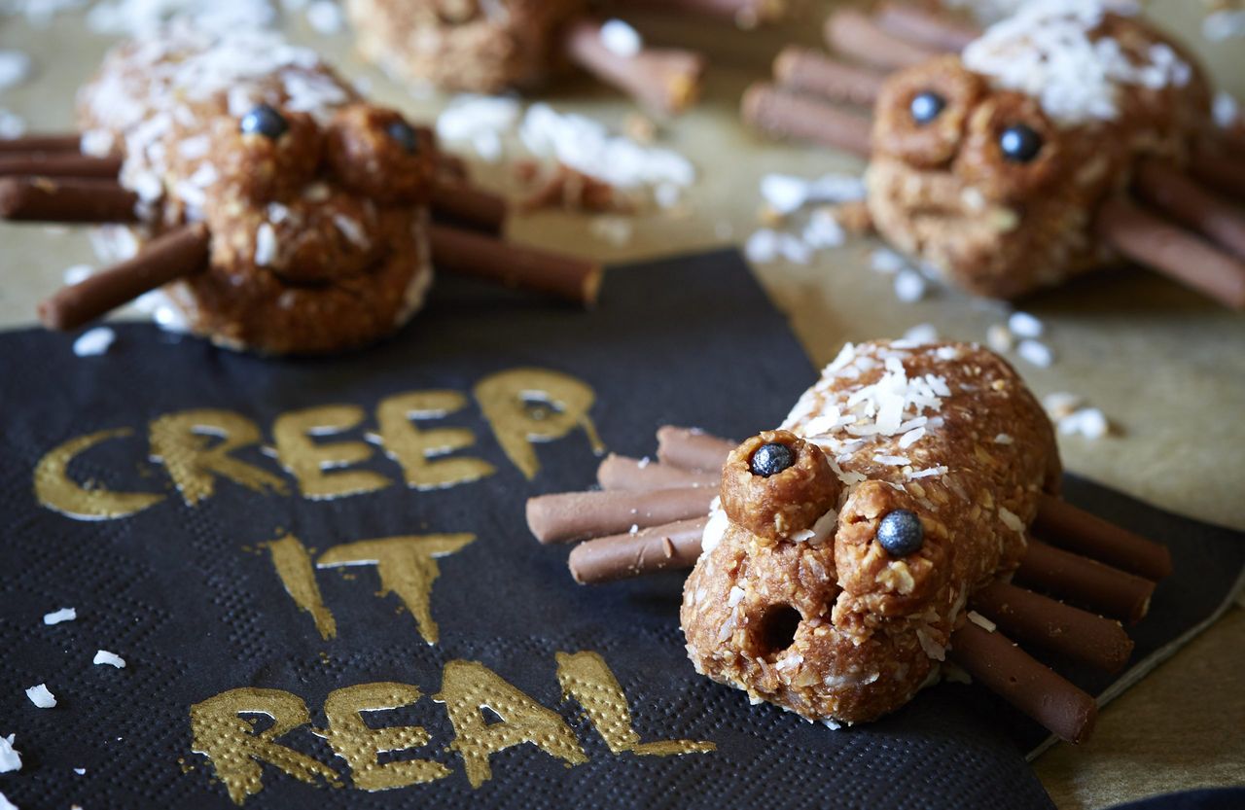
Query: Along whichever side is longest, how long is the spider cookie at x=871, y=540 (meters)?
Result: Roughly 0.07 m at its longest.
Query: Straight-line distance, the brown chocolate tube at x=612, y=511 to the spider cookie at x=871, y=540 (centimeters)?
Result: Straight line: 4 cm.
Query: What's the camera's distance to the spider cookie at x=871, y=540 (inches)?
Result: I'd say 8 in.
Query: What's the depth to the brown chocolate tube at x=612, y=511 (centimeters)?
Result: 22 cm or so.
